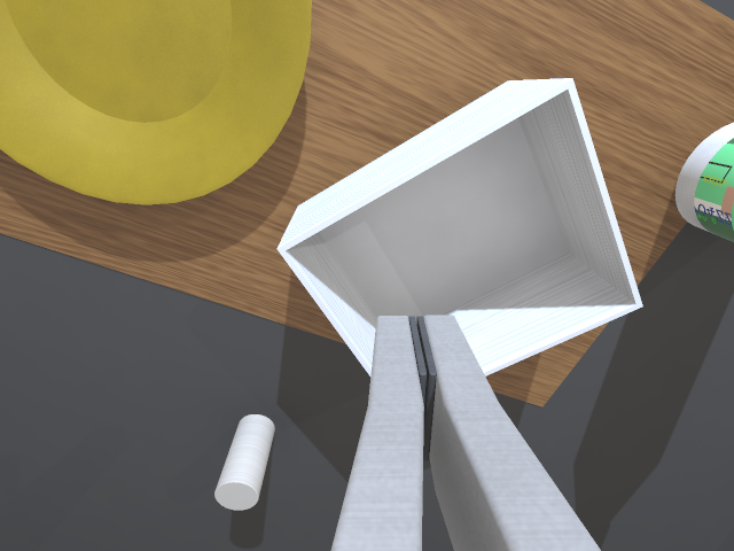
delta depth the cylinder @ (246, 463) vs the plate @ (148, 91)? Answer in m. Answer: 0.064 meters
delta depth the surface at (647, 256) vs the surface at (22, 113)? Answer in m. Answer: 0.057 meters
how about the bin @ (473, 231), is it farther than 0.36 meters from the camera
(Y/N) Answer: N
Report the depth value at the surface at (180, 150). Answer in m. Answer: 0.211 meters
Is the camera closer to the surface at (189, 304) than to the surface at (215, 545)? (Y/N) Answer: Y
